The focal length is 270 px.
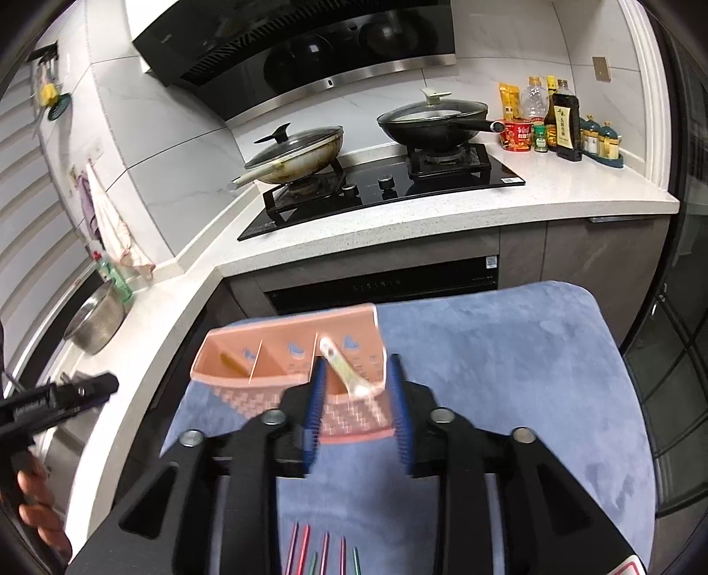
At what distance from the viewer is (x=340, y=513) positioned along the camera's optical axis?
221mm

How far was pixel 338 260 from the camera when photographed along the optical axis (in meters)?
0.604

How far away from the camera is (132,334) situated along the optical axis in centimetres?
52.3

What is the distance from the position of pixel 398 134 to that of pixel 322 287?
0.452 meters

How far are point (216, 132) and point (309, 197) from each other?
0.539m

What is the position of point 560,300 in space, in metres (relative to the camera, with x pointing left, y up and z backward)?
(-0.305, -0.003, -0.327)

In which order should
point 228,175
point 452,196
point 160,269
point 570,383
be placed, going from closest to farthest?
point 570,383 → point 452,196 → point 160,269 → point 228,175

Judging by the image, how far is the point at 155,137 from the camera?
54.4cm

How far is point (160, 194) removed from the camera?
593 millimetres

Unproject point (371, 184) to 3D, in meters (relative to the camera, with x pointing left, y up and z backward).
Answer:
(-0.041, 0.313, -0.715)

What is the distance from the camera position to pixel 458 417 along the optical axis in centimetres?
7.6

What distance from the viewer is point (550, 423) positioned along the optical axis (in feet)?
0.719

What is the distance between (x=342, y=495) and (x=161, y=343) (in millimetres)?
448

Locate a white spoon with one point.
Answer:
[347, 369]

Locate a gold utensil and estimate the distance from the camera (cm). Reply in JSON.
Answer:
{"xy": [229, 360], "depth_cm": 28.4}

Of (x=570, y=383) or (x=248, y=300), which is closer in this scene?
(x=570, y=383)

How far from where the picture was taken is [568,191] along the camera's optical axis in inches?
17.58

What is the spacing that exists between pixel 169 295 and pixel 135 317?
0.490 feet

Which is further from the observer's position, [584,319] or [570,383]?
[584,319]
